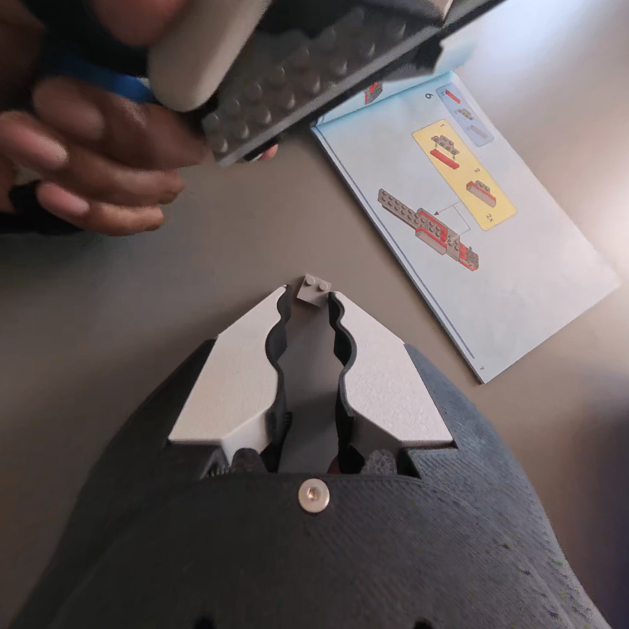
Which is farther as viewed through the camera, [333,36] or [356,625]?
[333,36]

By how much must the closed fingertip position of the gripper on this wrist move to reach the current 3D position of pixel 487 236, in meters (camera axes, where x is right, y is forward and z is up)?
(0.116, 0.022, 0.037)

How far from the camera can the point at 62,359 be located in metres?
0.137

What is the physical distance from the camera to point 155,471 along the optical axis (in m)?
0.057

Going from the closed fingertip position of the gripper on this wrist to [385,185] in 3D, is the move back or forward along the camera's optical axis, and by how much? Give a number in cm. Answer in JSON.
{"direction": "forward", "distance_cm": 2.3}

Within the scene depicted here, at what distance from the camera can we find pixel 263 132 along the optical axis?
78mm

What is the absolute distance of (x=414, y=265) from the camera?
165 millimetres

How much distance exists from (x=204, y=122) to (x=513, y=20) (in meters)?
0.316

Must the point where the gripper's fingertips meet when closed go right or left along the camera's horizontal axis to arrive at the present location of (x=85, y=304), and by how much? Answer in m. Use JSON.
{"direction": "left", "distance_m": 0.123}

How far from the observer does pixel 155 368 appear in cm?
14.0

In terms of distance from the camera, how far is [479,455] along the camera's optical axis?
0.062 m

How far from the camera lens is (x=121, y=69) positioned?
7.6 cm

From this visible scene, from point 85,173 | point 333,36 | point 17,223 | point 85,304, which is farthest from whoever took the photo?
point 85,304

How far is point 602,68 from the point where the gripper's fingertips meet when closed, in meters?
0.320

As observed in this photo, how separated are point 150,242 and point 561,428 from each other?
10.30 inches

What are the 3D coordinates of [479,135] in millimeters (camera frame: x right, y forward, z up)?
(121, 194, 131)

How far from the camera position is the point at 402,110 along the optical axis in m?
0.191

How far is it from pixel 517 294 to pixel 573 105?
0.178 metres

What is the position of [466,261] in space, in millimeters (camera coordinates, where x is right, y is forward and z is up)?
(98, 170, 34)

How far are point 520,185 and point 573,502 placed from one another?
0.651 ft

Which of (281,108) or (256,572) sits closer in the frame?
(256,572)

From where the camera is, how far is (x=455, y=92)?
199mm

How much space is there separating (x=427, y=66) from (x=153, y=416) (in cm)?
12.2

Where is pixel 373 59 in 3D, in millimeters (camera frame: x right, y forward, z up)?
(16, 69, 67)

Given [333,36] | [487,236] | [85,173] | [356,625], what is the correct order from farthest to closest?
[487,236], [85,173], [333,36], [356,625]

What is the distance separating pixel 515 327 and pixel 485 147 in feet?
0.433

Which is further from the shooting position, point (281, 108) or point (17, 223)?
point (17, 223)
